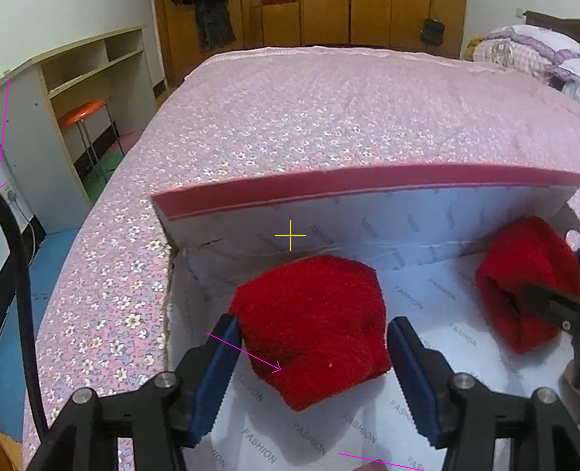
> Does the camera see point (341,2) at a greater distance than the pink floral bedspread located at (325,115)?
Yes.
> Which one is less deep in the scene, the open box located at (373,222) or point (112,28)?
The open box located at (373,222).
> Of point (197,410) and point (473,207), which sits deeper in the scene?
Point (473,207).
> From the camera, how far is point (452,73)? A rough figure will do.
779 mm.
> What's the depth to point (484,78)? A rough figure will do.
800 mm.
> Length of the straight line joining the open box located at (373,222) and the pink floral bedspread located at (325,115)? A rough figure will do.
333 mm.
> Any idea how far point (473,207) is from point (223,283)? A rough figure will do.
152 mm.
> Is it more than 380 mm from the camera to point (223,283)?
No.
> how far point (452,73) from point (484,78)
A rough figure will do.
159 mm.
